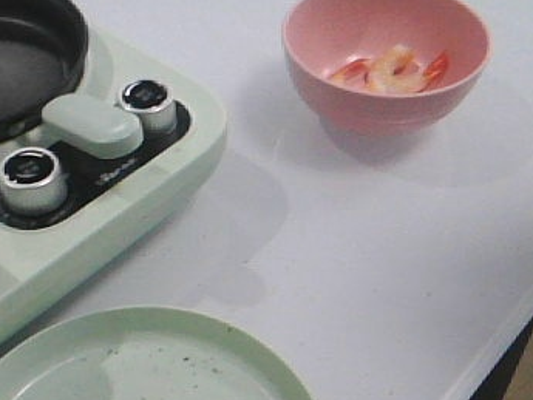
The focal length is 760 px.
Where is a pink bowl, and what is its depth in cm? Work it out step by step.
Location: (343, 23)
Edges: (288, 65), (488, 48)
Size in pixels = sqrt((488 - 288)^2 + (65 - 48)^2) = 201 px
Actual size: about 13.1 cm
Depth = focal length * actual size / size in pixels = 760 * 13.1 / 201 = 49.5 cm
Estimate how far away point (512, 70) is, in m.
0.567
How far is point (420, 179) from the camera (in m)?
0.497
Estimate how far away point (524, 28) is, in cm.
60.0
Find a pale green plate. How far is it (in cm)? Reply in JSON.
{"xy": [186, 365], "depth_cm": 40.6}
